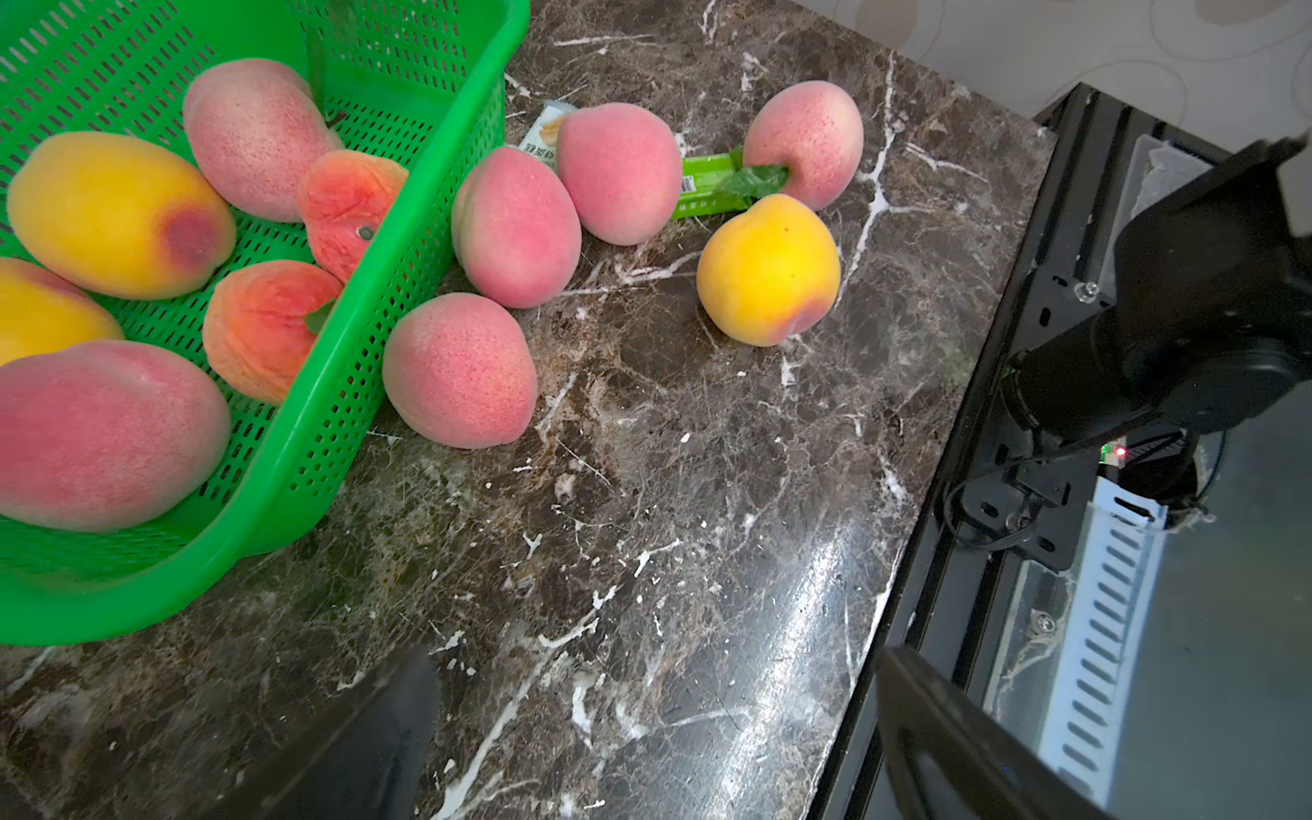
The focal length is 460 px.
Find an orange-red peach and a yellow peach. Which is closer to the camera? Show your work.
Orange-red peach: pixel (116, 419), depth ~ 19.3 cm
Yellow peach: pixel (767, 268), depth ~ 24.8 cm
Depths: 19.3 < 24.8
Closer: orange-red peach
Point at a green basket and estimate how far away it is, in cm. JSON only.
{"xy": [385, 83], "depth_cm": 34.6}
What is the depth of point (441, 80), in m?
0.34
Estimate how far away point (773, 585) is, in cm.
26.2
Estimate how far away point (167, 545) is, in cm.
21.8
